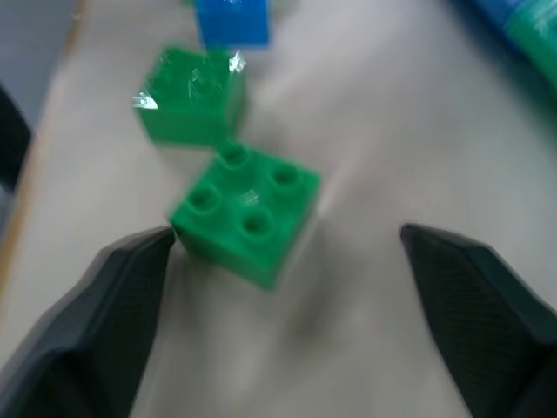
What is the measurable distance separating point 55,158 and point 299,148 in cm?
8.9

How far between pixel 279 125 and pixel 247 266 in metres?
0.062

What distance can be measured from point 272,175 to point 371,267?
0.129ft

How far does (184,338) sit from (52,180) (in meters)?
0.074

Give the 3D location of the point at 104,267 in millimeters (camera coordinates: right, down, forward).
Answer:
(-35, 12, 70)

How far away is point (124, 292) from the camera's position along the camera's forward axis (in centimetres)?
6.6

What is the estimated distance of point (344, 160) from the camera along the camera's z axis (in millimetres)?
121

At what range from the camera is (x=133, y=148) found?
127mm

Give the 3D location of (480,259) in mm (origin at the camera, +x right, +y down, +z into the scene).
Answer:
(43, 11, 71)

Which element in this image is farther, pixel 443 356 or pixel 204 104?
pixel 204 104

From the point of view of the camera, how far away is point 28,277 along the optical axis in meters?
0.099

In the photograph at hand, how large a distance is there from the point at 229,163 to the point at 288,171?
0.058 feet

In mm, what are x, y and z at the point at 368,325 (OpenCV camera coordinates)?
(25, 31, 92)

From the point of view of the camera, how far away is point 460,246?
2.98 inches

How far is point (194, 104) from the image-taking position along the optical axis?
0.112 meters

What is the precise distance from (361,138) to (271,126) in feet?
0.110

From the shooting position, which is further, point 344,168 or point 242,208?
point 344,168

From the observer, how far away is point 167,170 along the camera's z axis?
121mm

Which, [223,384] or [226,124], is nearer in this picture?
[223,384]

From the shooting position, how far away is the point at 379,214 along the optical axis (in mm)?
109

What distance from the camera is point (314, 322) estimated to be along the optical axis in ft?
0.306
